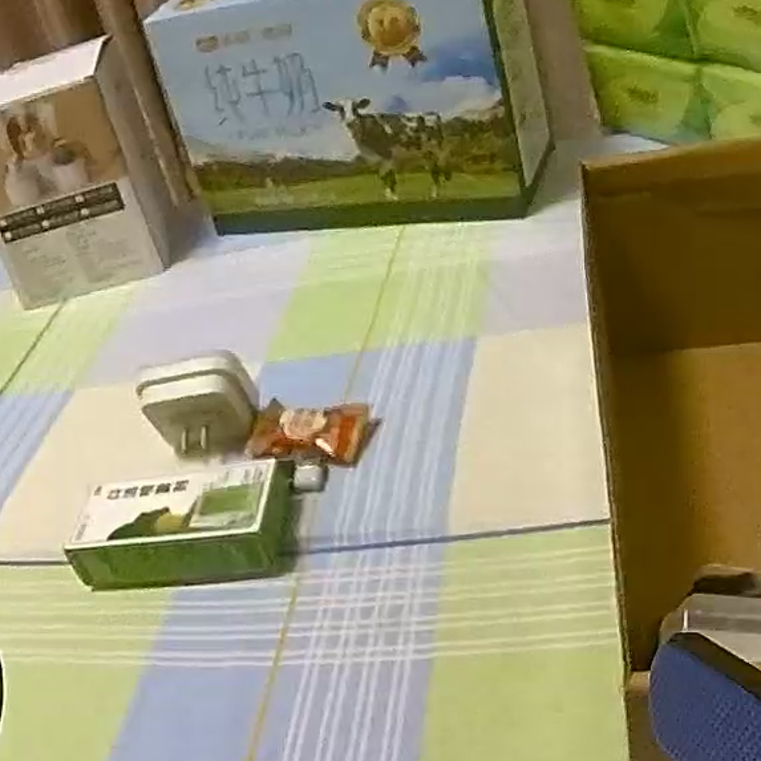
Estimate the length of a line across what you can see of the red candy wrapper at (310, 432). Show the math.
True size: about 6.9 cm
Edge pixels: (253, 430), (369, 435)
Size in the image = sqrt((369 - 253)^2 + (435 - 430)^2) = 116 px
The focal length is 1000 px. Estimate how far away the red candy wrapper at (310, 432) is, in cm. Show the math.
Distance from the camera = focal length * true size / size in the image = 1000 * 6.9 / 116 = 59.5 cm
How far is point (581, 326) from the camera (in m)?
0.608
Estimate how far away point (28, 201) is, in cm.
76.9
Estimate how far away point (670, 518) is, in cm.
45.7
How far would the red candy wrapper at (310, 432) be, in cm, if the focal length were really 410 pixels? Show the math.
Distance from the camera = focal length * true size / size in the image = 410 * 6.9 / 116 = 24.4 cm
